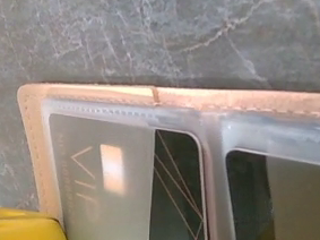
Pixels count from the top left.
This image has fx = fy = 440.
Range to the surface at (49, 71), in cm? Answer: 12.6 centimetres.
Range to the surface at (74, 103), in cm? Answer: 11.8 centimetres.
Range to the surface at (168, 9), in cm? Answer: 8.8 centimetres.
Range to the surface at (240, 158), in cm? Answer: 7.5 centimetres.
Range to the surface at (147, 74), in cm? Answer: 9.7 centimetres.
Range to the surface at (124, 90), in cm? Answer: 10.2 centimetres.
